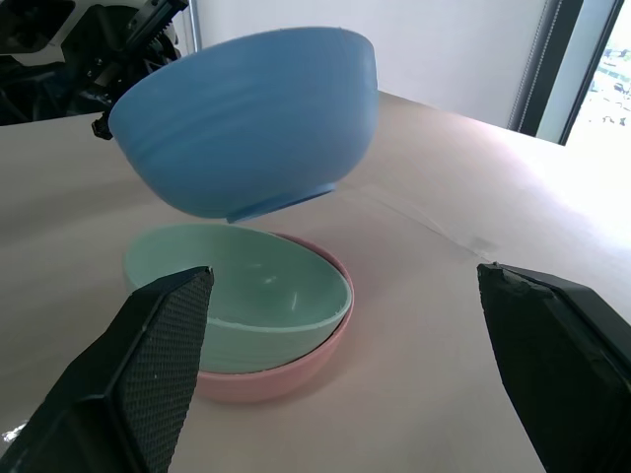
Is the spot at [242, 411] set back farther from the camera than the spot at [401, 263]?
No.
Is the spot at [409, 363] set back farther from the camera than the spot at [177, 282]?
Yes.
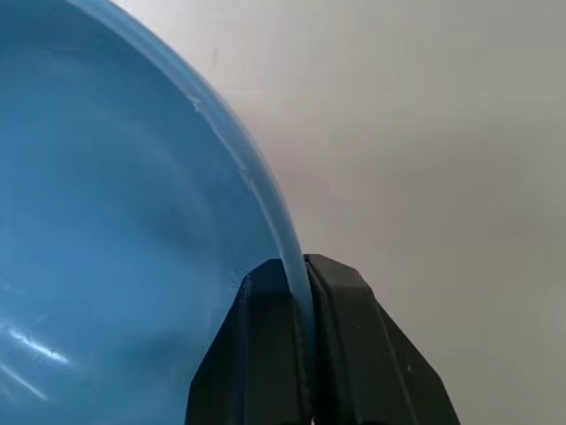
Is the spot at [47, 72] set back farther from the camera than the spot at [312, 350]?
Yes.
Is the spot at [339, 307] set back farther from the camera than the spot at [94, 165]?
No.
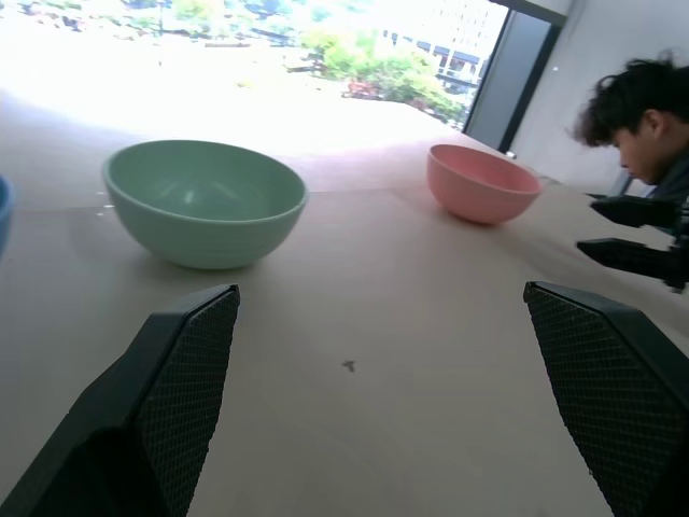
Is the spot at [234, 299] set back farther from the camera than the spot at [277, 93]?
No.
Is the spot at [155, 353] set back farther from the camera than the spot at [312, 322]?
No.
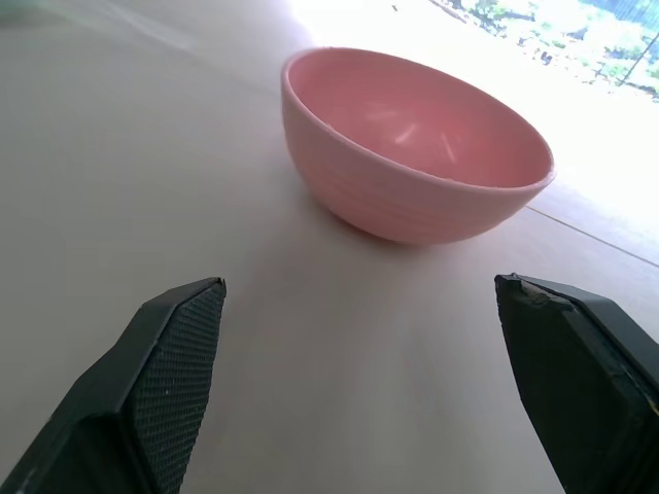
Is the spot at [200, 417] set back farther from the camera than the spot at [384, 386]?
No.
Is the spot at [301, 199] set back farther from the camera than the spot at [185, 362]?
Yes.
